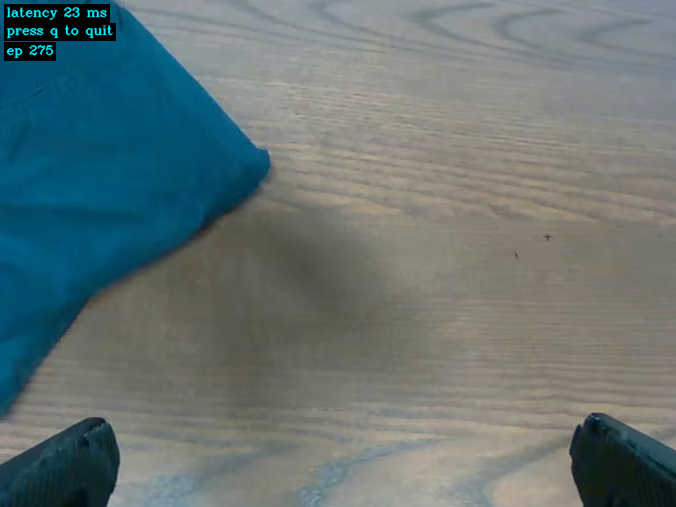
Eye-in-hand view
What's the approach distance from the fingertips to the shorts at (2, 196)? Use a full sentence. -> The remaining forward travel before the fingers are even with the shorts at (2, 196) is 8.6 inches.
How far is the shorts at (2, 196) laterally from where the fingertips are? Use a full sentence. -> To be in line with the shorts at (2, 196), the fingertips should slide 8.5 inches left.
